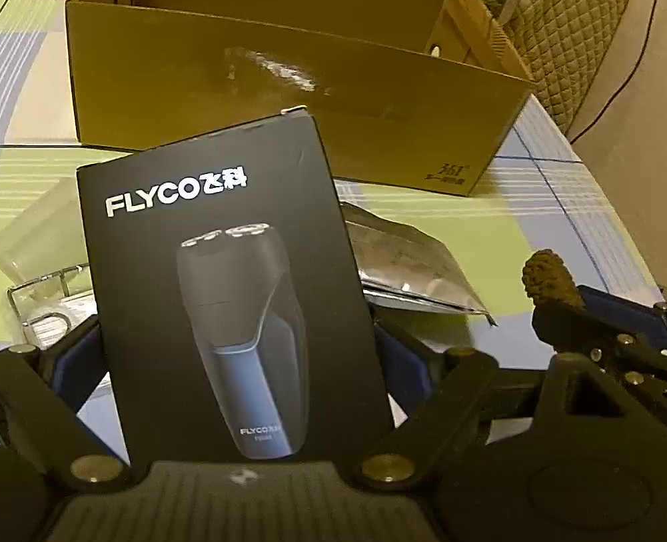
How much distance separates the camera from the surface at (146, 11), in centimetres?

Approximately 25.3 centimetres.

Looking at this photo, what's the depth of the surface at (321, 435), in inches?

About 5.1 inches from the camera.

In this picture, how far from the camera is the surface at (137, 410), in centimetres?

Close to 12.5 centimetres.

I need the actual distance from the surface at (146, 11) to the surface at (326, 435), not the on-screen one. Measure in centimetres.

Roughly 25.9 centimetres.

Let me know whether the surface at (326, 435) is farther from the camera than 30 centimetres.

no

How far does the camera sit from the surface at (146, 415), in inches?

Around 4.9 inches.

